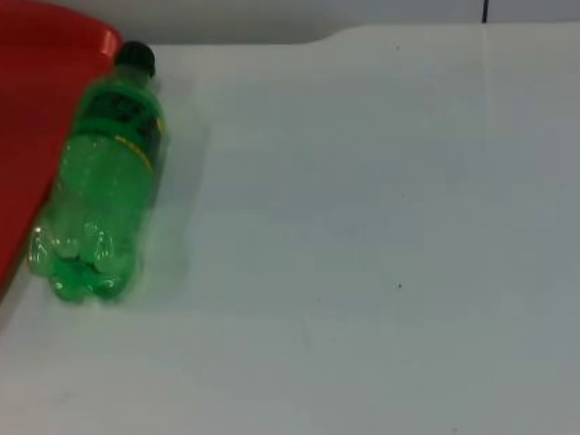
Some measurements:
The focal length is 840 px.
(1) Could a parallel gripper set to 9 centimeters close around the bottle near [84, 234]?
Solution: yes
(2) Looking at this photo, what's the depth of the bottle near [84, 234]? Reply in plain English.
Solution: Somewhere near 50.6 centimeters.
